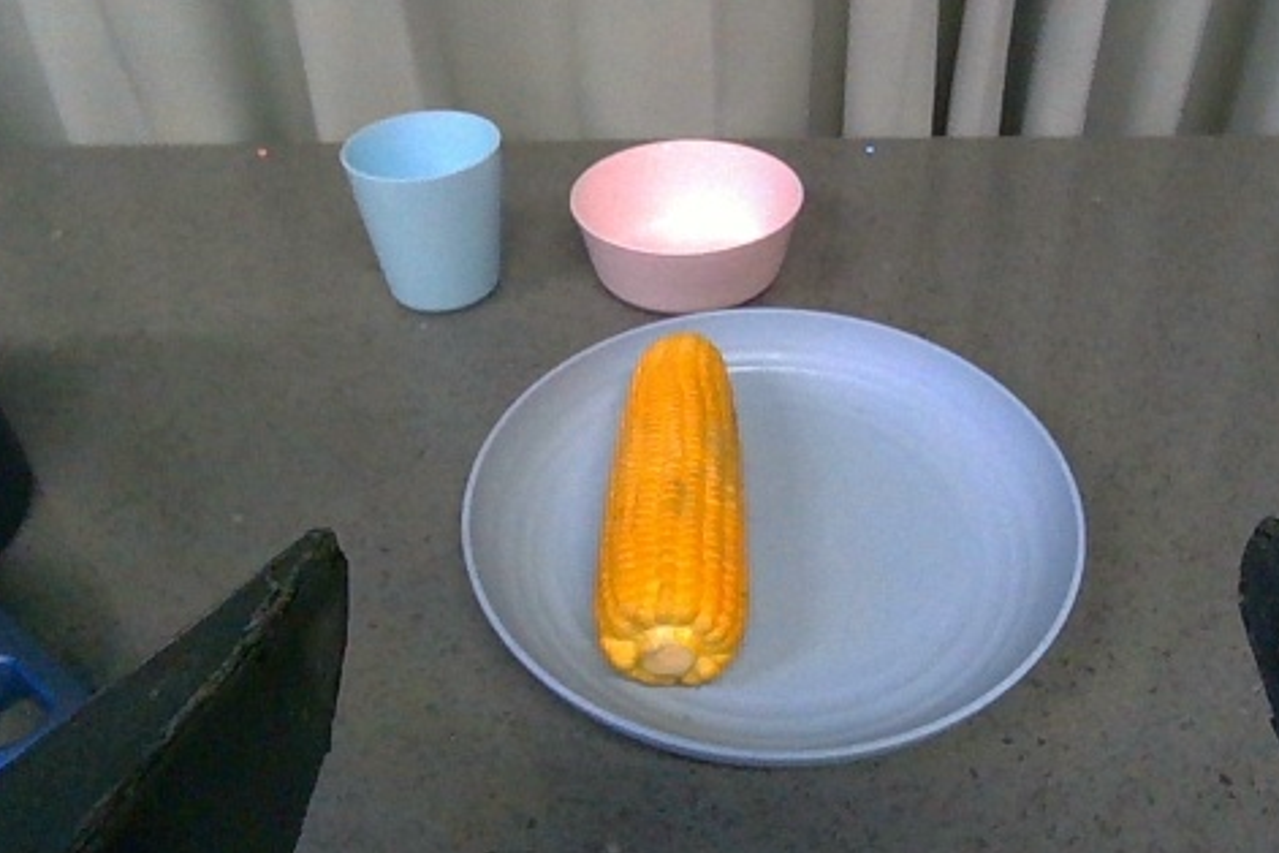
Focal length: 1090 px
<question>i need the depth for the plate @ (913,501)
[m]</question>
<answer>It's 0.421m away.</answer>
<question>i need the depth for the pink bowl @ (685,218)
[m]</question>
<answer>It's 0.598m away.</answer>
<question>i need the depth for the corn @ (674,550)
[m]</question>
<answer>It's 0.347m away.</answer>
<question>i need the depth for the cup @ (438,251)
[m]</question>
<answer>It's 0.518m away.</answer>
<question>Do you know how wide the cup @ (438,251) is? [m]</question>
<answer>Probably around 0.064m.</answer>
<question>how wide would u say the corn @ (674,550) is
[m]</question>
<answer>About 0.046m across.</answer>
